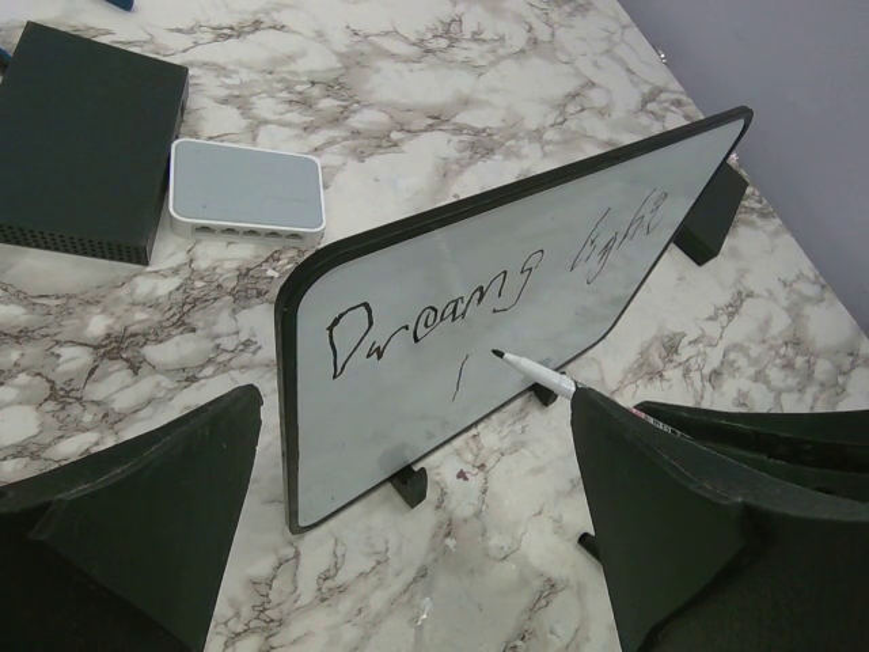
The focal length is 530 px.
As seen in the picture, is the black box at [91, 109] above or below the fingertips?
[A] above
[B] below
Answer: [A] above
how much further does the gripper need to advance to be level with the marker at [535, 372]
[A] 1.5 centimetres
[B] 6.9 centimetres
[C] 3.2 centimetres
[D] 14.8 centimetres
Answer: [B] 6.9 centimetres
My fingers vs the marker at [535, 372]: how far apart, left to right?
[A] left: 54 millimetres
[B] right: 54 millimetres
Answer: [B] right: 54 millimetres
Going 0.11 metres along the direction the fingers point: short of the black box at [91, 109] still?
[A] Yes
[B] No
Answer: [A] Yes
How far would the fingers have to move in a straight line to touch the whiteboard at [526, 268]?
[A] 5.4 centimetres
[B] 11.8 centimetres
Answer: [B] 11.8 centimetres
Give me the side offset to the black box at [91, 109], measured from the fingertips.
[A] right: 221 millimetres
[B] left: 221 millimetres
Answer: [B] left: 221 millimetres
